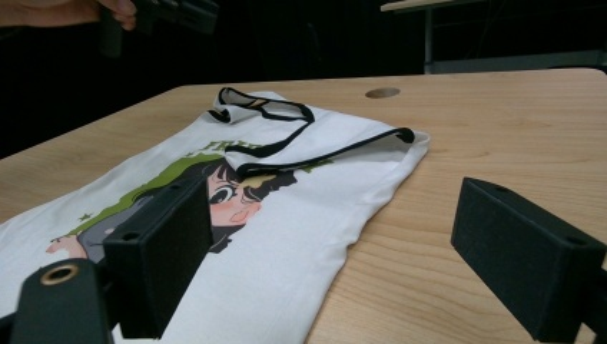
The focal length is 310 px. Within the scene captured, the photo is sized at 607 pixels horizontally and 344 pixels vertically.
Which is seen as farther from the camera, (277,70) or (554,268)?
(277,70)

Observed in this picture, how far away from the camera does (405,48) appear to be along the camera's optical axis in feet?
6.061

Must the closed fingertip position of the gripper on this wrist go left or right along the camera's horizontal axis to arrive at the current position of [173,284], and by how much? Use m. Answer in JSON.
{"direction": "left", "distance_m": 0.039}

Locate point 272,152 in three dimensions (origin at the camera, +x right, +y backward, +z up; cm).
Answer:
(-3.2, -33.0, 2.0)

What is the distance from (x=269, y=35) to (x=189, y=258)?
1658 millimetres

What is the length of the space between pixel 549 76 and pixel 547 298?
17.31 inches

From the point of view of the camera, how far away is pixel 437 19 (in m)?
1.755

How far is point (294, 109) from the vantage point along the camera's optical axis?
44.6cm

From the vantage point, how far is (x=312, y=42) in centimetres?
164.6

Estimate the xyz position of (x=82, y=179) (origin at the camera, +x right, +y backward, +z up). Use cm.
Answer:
(-27.0, -37.8, -1.0)

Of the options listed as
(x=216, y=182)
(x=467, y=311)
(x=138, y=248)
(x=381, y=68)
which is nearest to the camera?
(x=138, y=248)

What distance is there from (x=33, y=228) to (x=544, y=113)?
1.656 feet

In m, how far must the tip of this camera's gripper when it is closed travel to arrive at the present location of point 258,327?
0.092

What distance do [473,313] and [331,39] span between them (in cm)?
180.7

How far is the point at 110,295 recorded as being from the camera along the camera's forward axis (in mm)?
61

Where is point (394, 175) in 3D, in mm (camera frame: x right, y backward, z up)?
(74, -251, -3)

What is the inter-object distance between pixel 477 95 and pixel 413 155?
18.0 centimetres

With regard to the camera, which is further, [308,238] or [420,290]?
[308,238]

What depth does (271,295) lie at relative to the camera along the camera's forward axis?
173 millimetres

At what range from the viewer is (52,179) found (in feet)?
1.301

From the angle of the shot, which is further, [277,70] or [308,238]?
[277,70]

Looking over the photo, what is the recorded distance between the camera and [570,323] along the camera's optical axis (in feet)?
0.216

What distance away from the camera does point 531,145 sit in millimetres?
263

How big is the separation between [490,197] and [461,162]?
0.635 ft

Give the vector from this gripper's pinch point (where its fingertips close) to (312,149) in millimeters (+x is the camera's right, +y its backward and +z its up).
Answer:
(1, -213, 29)

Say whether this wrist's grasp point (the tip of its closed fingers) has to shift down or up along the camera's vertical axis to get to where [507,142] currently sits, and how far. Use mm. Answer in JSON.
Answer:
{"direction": "up", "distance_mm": 32}

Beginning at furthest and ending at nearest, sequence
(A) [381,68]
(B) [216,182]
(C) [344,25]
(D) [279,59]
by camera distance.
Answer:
(A) [381,68] > (C) [344,25] > (D) [279,59] > (B) [216,182]
